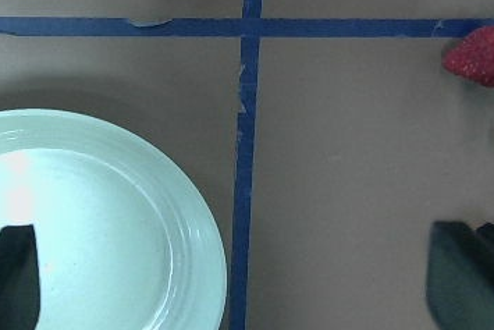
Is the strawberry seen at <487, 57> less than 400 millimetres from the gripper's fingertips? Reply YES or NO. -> YES
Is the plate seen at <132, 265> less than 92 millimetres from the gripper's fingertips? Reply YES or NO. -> NO
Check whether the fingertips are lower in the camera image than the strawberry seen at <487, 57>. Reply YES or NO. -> YES
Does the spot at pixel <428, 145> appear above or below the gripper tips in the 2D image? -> above
